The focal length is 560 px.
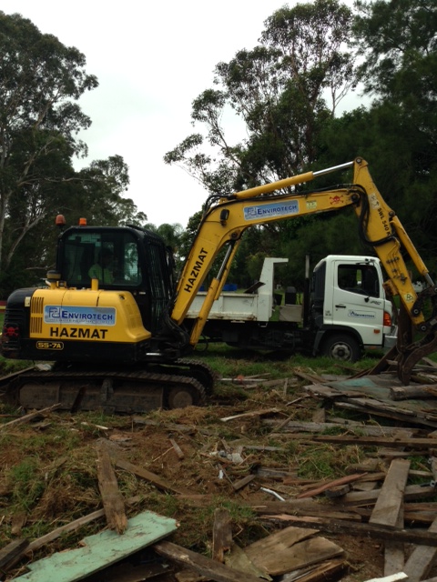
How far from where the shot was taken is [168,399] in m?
8.55

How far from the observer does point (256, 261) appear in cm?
2491

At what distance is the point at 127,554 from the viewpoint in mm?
4086

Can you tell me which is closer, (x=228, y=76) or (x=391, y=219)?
(x=391, y=219)

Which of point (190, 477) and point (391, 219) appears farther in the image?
point (391, 219)

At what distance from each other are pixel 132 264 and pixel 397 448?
4731 mm

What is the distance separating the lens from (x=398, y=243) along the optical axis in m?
8.33

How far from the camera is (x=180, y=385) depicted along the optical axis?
850 cm

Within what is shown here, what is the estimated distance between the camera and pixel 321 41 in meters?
31.7

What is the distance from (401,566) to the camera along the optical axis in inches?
159

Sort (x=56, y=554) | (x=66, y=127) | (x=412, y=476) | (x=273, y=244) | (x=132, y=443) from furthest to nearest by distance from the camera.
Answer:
1. (x=66, y=127)
2. (x=273, y=244)
3. (x=132, y=443)
4. (x=412, y=476)
5. (x=56, y=554)

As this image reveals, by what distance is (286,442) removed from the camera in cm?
672

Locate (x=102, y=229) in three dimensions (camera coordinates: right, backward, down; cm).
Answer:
(-183, -875, -97)

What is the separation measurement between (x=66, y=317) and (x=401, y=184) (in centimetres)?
1245

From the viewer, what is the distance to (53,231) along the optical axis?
143 feet

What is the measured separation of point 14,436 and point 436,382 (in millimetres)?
6075

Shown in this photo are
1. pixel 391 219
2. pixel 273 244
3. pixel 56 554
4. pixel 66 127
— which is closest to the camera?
pixel 56 554

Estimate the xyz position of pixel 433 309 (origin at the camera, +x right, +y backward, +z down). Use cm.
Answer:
(307, -793, 27)

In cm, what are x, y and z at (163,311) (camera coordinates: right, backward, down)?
(-90, -912, 34)

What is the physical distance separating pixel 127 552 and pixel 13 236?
4000 cm

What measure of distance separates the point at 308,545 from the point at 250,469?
1.63 meters

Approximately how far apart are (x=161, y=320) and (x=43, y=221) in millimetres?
35739
